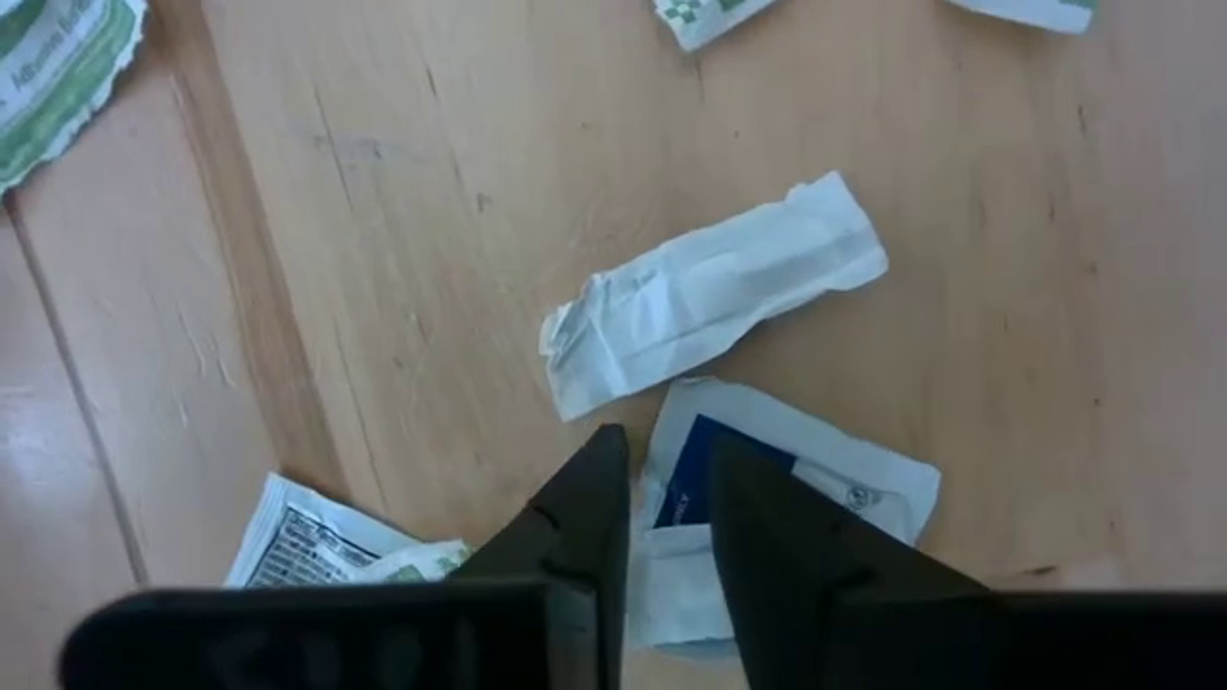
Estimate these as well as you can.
To grasp the white packet near column 662, row 313, the gripper must open about 0.02 m.
Along its longest axis, the white packet near column 662, row 313 measures 0.06 m.
